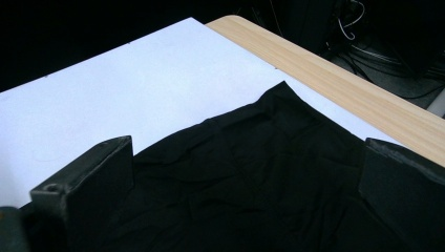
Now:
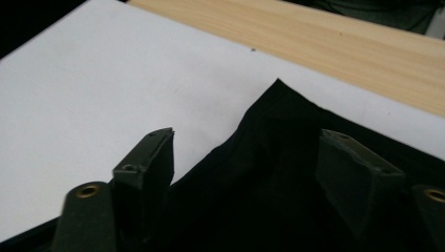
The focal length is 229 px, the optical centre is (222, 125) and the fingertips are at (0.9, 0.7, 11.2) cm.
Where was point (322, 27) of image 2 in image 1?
[320, 67]
